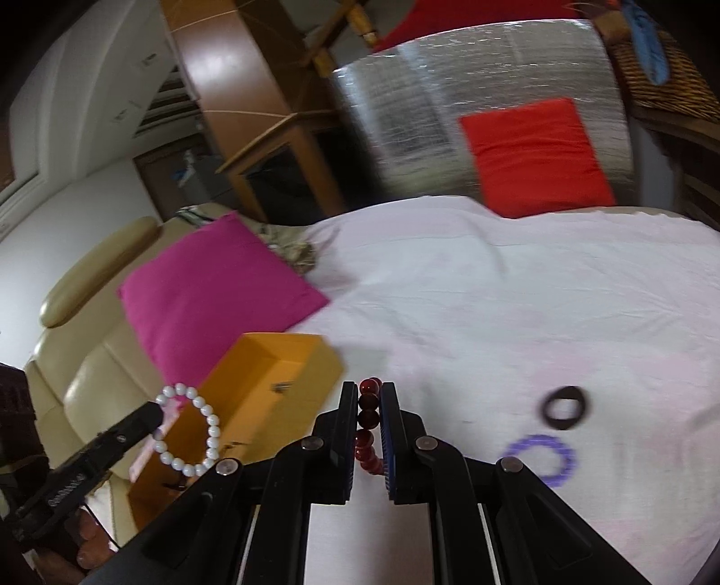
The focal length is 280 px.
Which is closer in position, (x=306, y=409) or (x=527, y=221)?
(x=306, y=409)

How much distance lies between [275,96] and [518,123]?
76.5cm

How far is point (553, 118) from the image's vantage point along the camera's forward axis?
1.667ft

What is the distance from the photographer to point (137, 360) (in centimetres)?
46.4

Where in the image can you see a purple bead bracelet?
(540,459)

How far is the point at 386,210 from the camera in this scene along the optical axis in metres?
0.648

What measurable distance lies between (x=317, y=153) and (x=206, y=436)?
842mm

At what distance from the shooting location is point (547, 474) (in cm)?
15.6

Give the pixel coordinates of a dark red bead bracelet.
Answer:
[368, 419]

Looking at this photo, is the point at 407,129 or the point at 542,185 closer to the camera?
the point at 542,185

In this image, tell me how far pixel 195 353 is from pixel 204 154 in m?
4.628

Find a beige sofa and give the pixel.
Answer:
(81, 360)

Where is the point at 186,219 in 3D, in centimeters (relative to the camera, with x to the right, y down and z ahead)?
(-63.8, -35.1, 79.7)

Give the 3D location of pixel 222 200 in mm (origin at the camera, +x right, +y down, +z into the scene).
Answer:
(-2173, -1785, 3579)

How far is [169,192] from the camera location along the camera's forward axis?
3.267 m

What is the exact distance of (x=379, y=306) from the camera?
0.454m

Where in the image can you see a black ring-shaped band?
(563,407)

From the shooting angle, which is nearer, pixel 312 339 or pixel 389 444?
pixel 389 444

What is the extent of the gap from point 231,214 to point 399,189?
2.074 ft

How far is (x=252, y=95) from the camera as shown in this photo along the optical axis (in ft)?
2.179

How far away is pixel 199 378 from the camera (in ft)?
1.440
